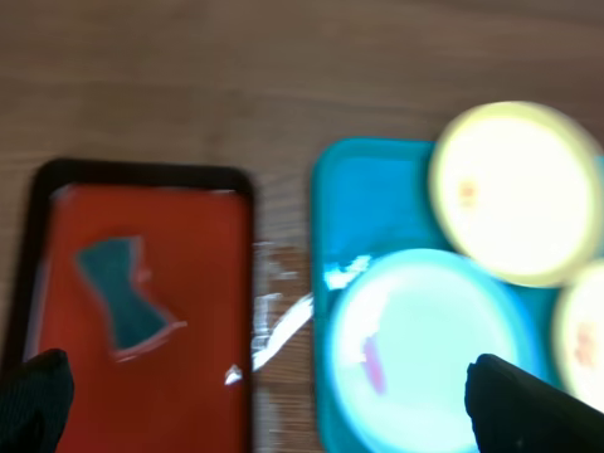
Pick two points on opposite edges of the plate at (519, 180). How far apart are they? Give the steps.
Physical span ≈ 18.2 cm
Edges: (521, 102), (521, 285)
Apparent span = 285 - 102 = 183 px
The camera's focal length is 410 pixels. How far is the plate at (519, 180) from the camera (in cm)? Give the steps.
Depth = focal length × physical span / apparent span = 410 × 18.2 / 183 = 40.8 cm
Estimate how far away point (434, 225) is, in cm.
39.9
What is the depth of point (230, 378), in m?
0.334
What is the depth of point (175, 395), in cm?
32.5
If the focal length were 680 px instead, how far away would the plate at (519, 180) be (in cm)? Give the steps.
Depth = focal length × physical span / apparent span = 680 × 18.2 / 183 = 67.6 cm
